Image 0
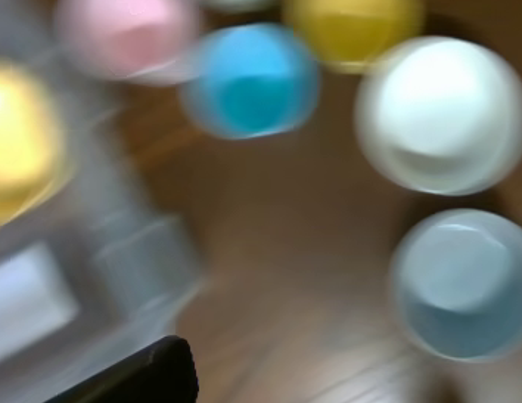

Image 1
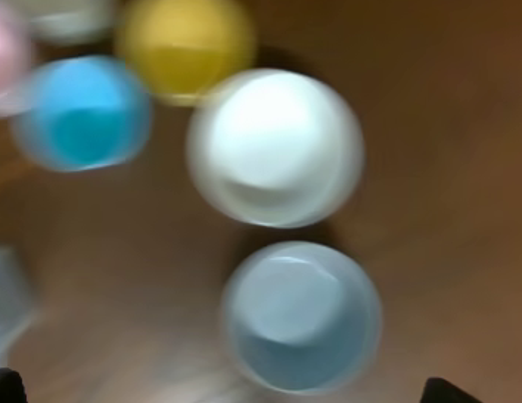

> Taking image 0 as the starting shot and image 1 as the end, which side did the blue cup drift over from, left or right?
right
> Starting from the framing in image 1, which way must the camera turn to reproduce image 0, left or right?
left
